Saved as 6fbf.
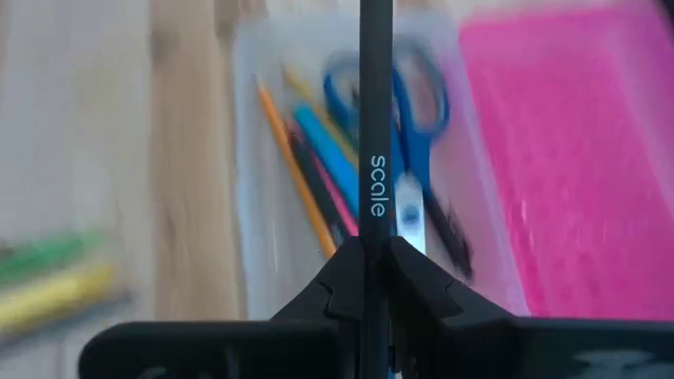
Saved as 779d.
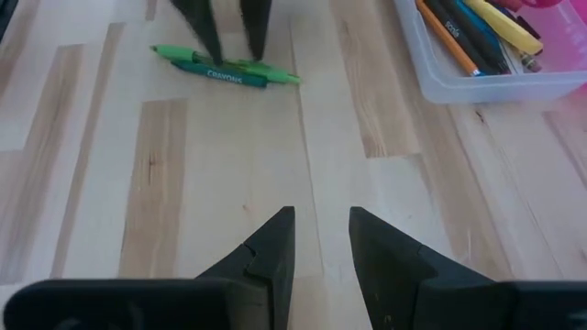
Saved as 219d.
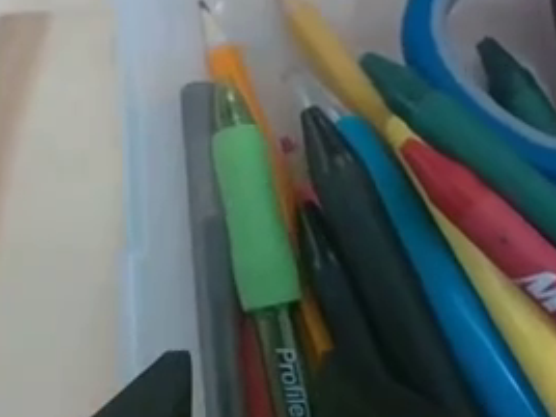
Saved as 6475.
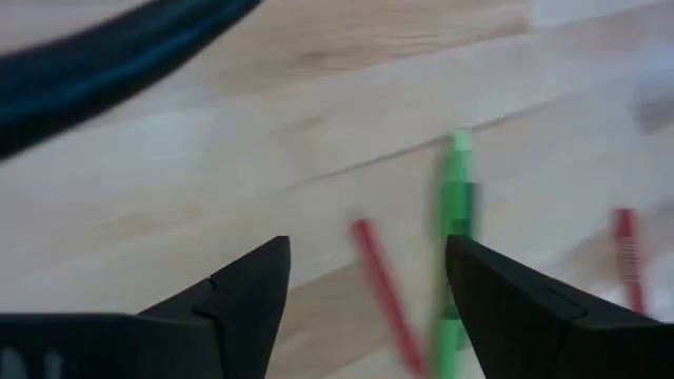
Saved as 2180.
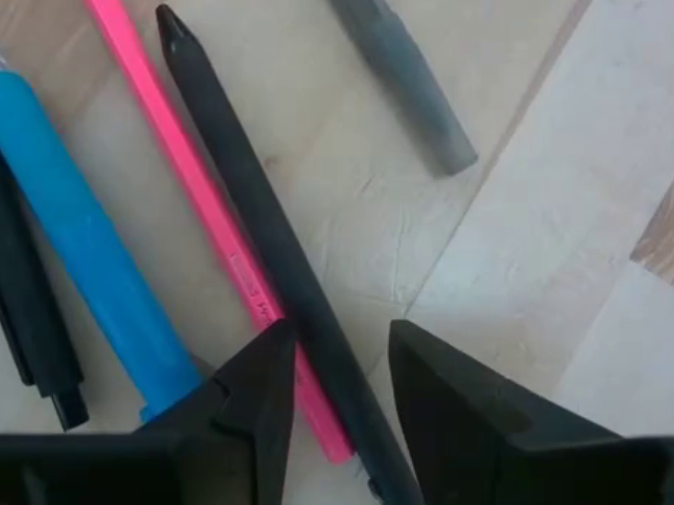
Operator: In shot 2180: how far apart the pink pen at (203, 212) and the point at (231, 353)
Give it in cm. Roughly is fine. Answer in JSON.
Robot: {"answer_cm": 4}
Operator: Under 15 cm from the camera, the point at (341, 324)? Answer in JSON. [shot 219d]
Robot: {"answer": true}
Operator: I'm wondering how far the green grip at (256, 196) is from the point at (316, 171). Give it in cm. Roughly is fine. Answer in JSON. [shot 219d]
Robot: {"answer_cm": 1}
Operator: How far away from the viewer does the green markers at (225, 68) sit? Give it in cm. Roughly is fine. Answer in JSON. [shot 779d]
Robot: {"answer_cm": 26}
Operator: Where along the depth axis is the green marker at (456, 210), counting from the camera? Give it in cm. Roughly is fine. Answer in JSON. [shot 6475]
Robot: {"answer_cm": 18}
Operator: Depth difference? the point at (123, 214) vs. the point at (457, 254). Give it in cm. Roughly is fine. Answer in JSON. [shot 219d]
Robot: {"answer_cm": 4}
